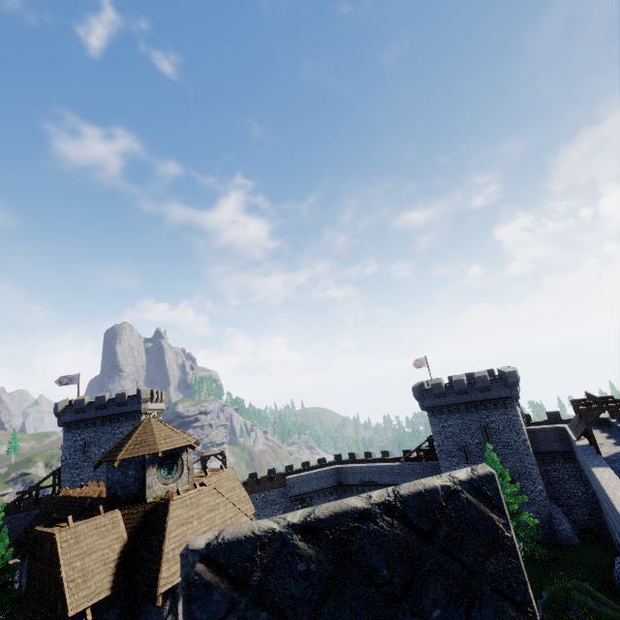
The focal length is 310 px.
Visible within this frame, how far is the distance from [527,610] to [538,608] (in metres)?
32.0

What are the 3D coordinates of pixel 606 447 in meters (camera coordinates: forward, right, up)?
(27.48, 26.32, -12.15)

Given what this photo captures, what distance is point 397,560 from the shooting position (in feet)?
3.99

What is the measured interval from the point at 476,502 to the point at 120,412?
5122 centimetres

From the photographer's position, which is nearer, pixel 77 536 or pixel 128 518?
pixel 77 536

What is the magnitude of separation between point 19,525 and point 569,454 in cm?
6583

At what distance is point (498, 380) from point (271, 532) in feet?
135

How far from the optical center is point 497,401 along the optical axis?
3528 centimetres

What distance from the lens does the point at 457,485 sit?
134 centimetres

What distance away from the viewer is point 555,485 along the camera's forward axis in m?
34.1

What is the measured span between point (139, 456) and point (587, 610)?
28.4 m

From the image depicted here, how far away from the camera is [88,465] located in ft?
134

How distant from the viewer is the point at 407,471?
43000 millimetres

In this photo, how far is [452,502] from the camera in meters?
1.32

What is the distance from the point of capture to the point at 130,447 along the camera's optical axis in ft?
66.8

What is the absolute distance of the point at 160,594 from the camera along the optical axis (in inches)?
579

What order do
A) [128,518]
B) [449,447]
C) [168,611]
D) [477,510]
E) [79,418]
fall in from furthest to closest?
[79,418] > [449,447] > [128,518] > [168,611] > [477,510]

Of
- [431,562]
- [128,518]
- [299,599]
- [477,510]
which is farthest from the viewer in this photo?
[128,518]

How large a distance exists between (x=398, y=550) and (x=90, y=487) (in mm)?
36936

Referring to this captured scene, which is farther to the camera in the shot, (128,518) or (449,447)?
(449,447)

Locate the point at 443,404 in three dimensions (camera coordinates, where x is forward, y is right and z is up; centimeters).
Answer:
(3825, 1644, -1165)

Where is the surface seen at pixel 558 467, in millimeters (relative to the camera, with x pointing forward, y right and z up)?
(34125, 27353, -17329)

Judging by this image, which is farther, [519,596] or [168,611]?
[168,611]
